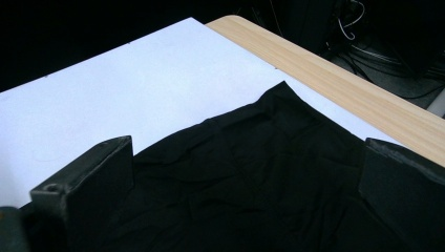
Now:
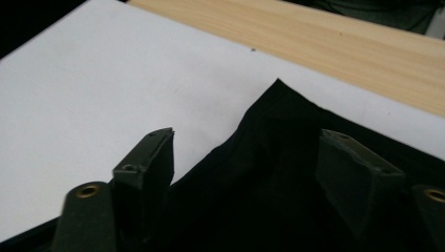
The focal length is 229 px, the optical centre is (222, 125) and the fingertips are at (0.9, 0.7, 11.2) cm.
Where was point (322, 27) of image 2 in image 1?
[320, 67]
